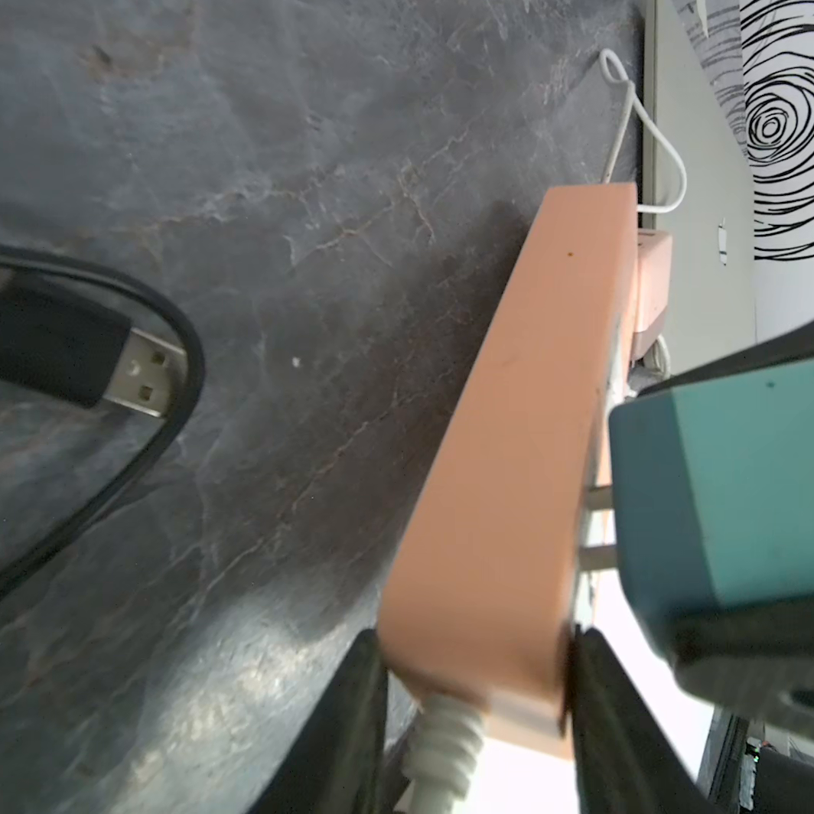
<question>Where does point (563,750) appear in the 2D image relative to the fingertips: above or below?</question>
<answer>Below.</answer>
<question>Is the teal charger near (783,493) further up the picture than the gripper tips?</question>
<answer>Yes.</answer>
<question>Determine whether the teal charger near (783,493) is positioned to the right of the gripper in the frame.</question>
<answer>Yes.</answer>
